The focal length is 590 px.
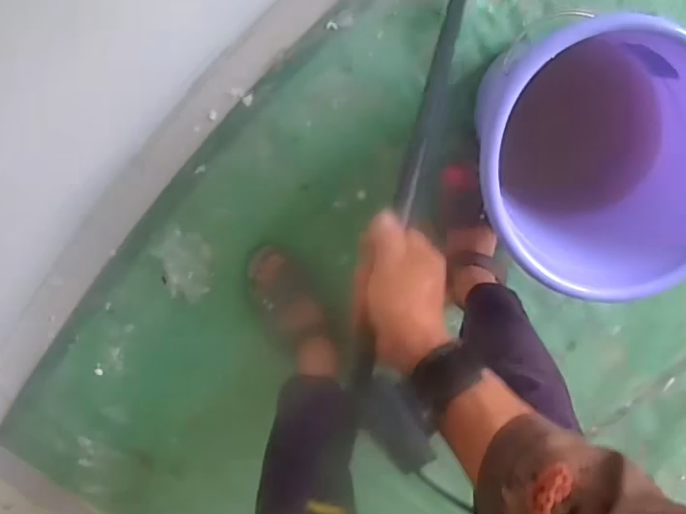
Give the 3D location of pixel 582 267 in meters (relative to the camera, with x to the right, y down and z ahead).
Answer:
(0.338, 0.008, 0.789)

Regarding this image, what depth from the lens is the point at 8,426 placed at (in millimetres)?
1147

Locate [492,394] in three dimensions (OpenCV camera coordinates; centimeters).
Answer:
(9.7, 8.9, 36.9)

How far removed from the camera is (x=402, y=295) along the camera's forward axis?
1.375 ft

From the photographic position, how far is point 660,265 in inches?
26.95

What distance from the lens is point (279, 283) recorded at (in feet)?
3.119

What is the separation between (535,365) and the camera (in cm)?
62.4

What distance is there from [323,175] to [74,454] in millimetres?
863

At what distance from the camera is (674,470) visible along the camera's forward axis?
1183 mm

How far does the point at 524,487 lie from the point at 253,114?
0.688 meters

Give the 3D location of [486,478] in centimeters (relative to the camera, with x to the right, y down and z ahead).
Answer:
(9.0, 13.9, 34.5)

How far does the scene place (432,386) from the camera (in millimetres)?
388

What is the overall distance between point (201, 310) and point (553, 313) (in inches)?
24.20

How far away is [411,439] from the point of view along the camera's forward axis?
38.4 cm

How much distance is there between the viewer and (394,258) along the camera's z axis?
1.438 feet
